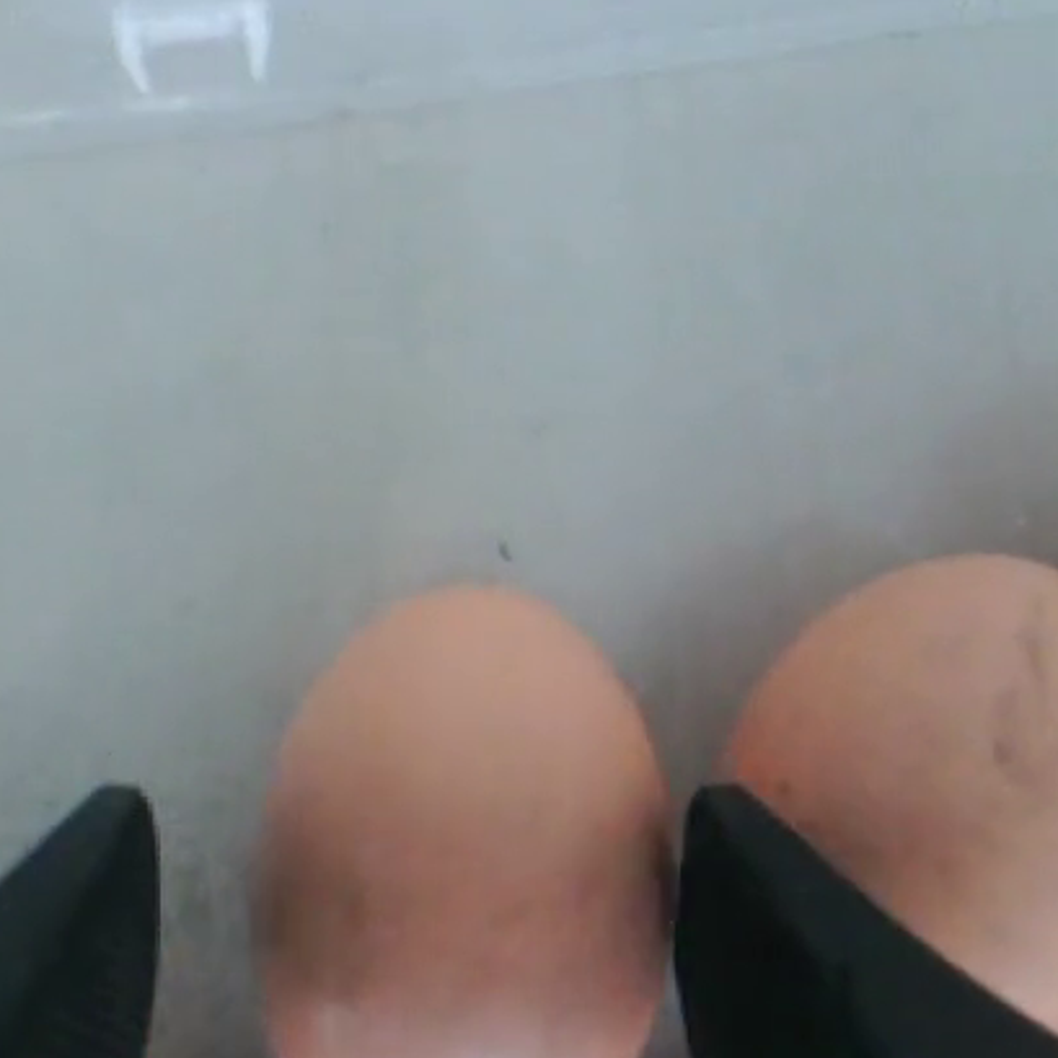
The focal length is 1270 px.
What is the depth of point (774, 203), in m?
0.162
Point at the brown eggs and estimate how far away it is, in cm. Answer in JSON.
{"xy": [466, 875], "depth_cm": 11.1}
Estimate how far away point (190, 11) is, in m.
0.154
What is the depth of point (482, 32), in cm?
15.7
